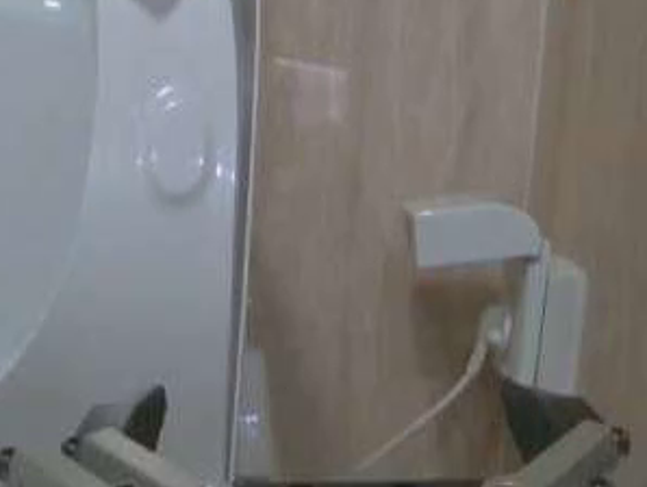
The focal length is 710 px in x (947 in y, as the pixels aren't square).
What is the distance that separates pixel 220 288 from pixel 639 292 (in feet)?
1.141

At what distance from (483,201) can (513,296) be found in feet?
0.243

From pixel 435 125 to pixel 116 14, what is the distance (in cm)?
41.9

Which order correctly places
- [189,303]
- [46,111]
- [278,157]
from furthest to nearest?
1. [278,157]
2. [46,111]
3. [189,303]

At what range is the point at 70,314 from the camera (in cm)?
36.3

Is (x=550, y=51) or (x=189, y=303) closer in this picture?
(x=189, y=303)

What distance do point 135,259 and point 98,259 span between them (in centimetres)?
1.9

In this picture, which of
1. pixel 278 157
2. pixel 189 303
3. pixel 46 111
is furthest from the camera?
pixel 278 157

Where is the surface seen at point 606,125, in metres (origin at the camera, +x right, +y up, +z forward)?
(0.250, 0.078, 0.617)

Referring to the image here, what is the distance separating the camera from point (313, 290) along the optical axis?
72.3cm

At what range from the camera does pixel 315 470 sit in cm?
72.7

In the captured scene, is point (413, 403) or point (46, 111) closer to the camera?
point (46, 111)

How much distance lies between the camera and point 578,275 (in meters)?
0.595

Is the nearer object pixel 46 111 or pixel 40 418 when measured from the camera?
pixel 40 418

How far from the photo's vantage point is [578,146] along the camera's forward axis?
2.201 ft

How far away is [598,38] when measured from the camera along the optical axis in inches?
25.57

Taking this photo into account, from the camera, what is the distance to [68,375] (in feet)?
1.202

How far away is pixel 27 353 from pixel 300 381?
1.266ft

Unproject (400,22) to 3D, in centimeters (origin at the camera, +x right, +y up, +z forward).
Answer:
(8.1, 17.3, 72.8)

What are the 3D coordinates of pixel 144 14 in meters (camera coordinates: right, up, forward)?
(-0.099, 0.096, 0.386)

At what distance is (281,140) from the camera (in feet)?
2.350

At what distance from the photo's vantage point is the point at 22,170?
0.442 m

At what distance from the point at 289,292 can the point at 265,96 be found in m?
0.152
